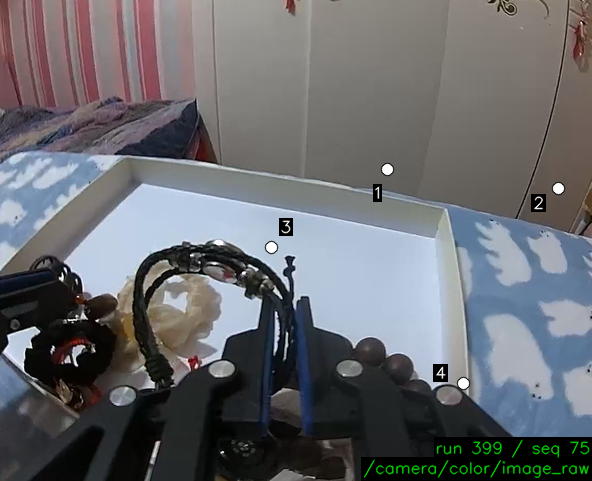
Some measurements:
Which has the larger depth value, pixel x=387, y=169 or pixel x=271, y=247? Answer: pixel x=387, y=169
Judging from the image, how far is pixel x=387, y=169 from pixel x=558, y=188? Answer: about 65.2cm
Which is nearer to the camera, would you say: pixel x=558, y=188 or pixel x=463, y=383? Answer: pixel x=463, y=383
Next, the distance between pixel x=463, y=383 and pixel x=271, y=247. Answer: about 17.4cm
